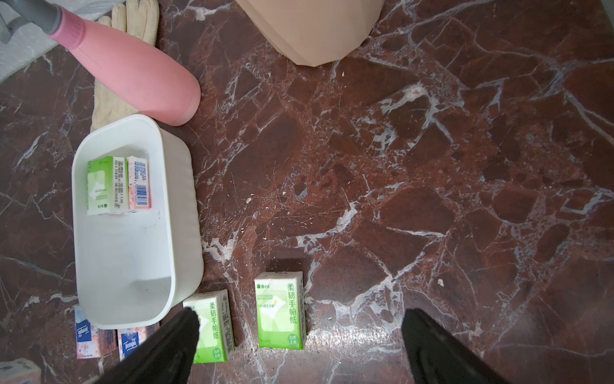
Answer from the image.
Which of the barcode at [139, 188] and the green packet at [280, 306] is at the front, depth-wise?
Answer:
The closer one is the green packet.
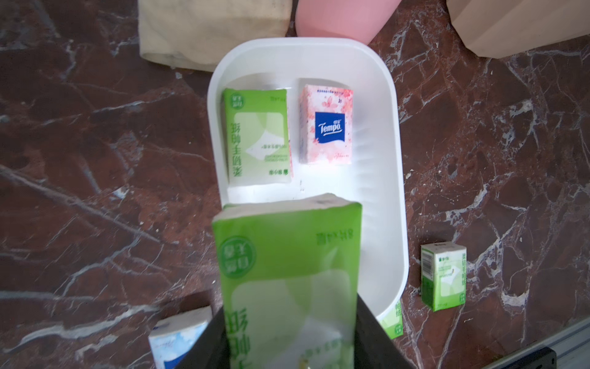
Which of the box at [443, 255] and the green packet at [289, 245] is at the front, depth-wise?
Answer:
The closer one is the green packet.
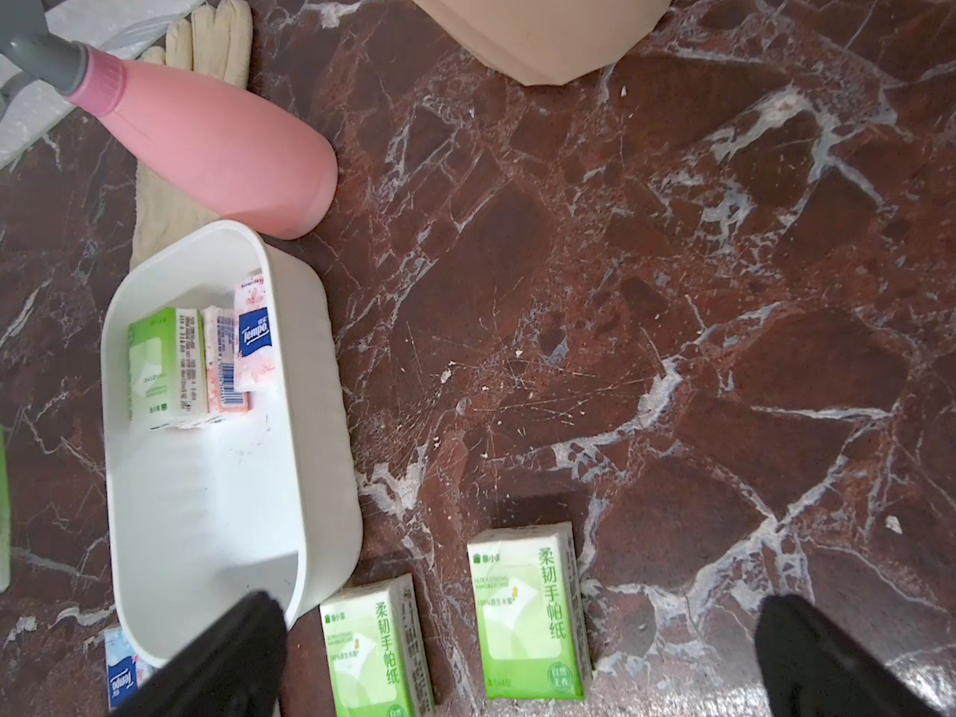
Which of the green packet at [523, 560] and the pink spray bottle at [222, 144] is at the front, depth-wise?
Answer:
The closer one is the green packet.
